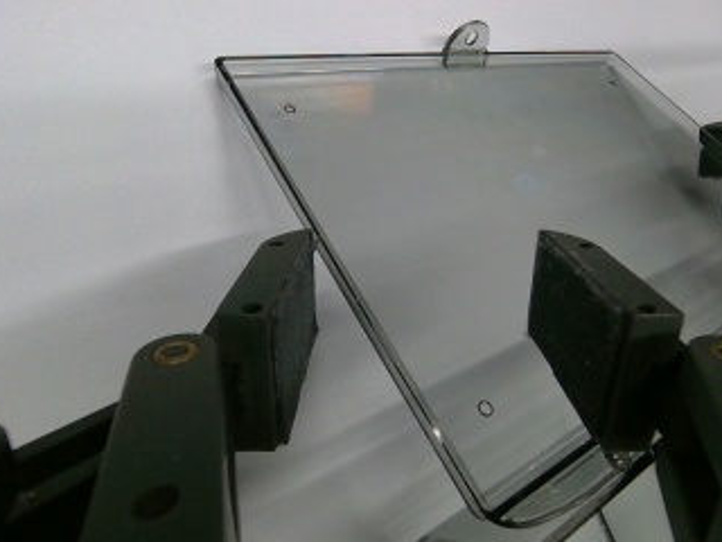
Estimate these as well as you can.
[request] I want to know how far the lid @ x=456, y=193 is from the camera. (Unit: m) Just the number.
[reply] 0.155
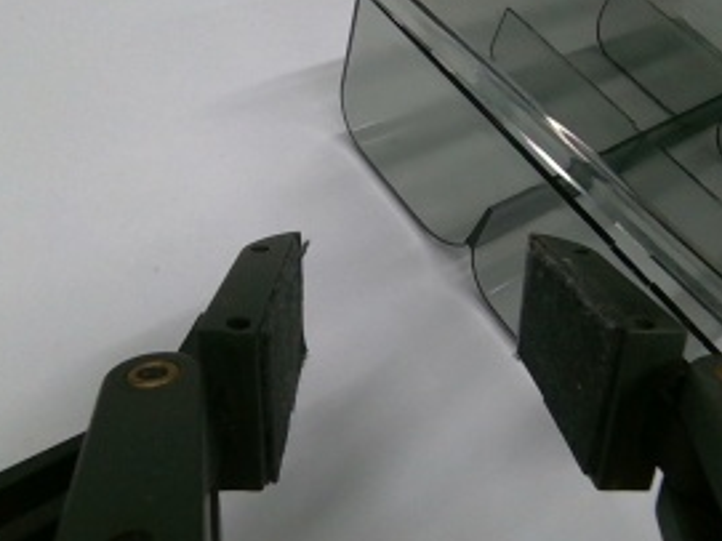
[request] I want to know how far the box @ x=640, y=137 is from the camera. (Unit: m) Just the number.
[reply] 0.161
